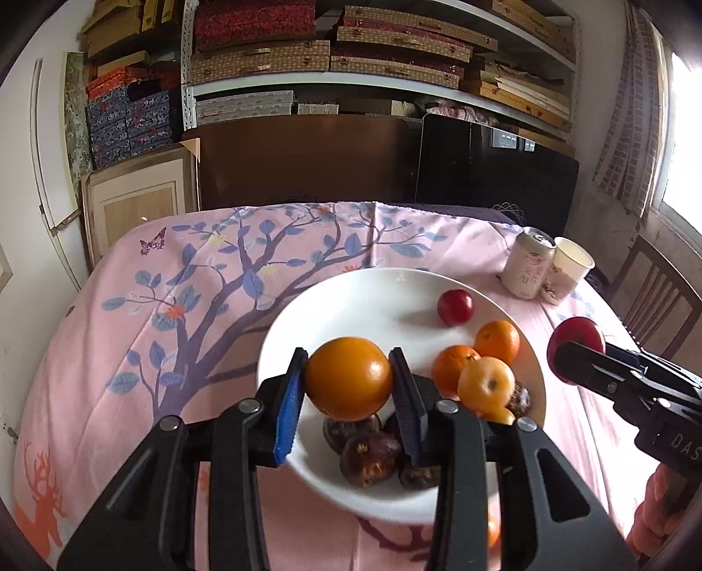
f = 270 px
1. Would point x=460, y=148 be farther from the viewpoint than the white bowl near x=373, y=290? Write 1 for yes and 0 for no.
1
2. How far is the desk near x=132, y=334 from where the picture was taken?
Roughly 238 mm from the viewpoint.
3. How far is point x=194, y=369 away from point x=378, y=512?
About 204 mm apart.
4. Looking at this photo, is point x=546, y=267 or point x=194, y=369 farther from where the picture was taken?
Point x=546, y=267, I'd say.
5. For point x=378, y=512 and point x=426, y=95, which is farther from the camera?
Probably point x=426, y=95.
